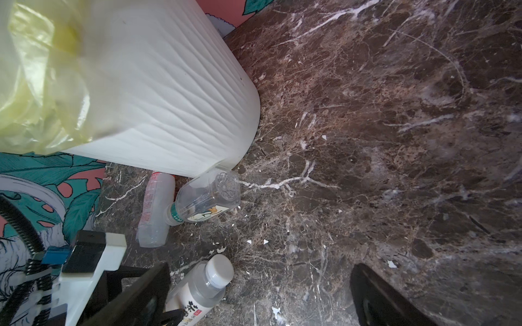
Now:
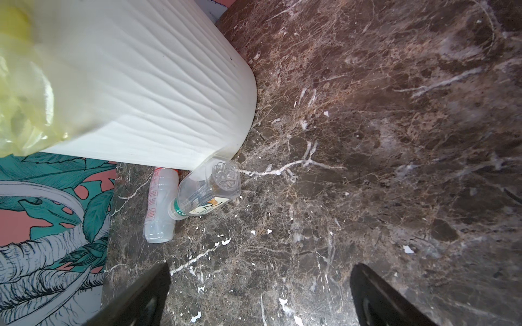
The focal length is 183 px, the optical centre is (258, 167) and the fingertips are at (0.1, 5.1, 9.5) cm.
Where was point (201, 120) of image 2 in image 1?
[210, 132]
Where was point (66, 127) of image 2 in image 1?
[91, 131]
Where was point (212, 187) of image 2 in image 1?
[214, 196]
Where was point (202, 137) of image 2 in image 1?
[208, 148]
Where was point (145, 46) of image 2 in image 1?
[171, 64]
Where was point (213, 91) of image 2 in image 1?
[223, 107]
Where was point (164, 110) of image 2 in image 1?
[179, 121]
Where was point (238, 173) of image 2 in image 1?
[237, 183]
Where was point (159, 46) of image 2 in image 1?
[183, 64]
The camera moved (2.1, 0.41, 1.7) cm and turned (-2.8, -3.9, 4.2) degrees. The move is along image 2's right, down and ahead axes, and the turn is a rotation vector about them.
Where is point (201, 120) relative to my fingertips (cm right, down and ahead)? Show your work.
In image 1: (210, 132)
Lens distortion: small
With the camera's turn undone = (210, 132) rotated by (2.8, 3.9, -4.2) degrees = (220, 126)
Shift in x = 220 - 201 = 19 px
Pixels from centre = 220 - 258 = -38 px
Depth = (focal length * move right - pixels from centre * move ahead) / shift = (183 * 2.1 - (-38) * 1.7) / 19 = (384.3 - (-64.6)) / 19 = 448.9 / 19 = 23.6 cm
Right of the camera ~ -7.3 cm
Down from the camera ~ -5.7 cm
Offset = (right, down, depth) - fingertips = (-7.3, -5.7, 23.6) - (0.1, 5.1, 9.5) = (-7.4, -10.8, 14.1) cm
Between the fingers? no
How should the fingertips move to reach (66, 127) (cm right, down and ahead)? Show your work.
In image 1: (91, 131)
Lens distortion: small
With the camera's turn undone = (91, 131) rotated by (2.8, 3.9, -4.2) degrees = (109, 135)
Shift in x = 109 - 66 = 43 px
Pixels from centre = 109 - 258 = -149 px
Depth = (focal length * move right - pixels from centre * move ahead) / shift = (183 * 2.1 - (-149) * 1.7) / 43 = (384.3 - (-253.3)) / 43 = 637.6 / 43 = 14.8 cm
Right of the camera = (x - centre x) * depth / focal length = (66 - 258) * 14.8 / 183 = -15.5 cm
Down from the camera = (y - centre y) * depth / focal length = (127 - 167) * 14.8 / 183 = -3.2 cm
Offset = (right, down, depth) - fingertips = (-15.5, -3.2, 14.8) - (0.1, 5.1, 9.5) = (-15.6, -8.3, 5.3) cm
Between the fingers? no
